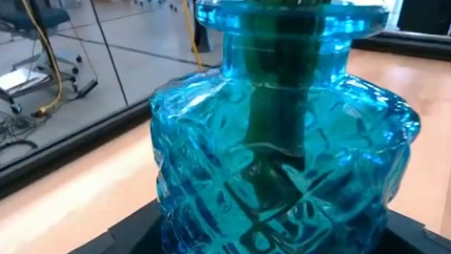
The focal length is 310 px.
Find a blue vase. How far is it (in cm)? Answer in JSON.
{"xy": [276, 172], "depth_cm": 6.1}
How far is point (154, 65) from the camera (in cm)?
284.1
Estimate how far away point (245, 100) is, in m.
0.064
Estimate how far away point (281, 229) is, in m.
0.064
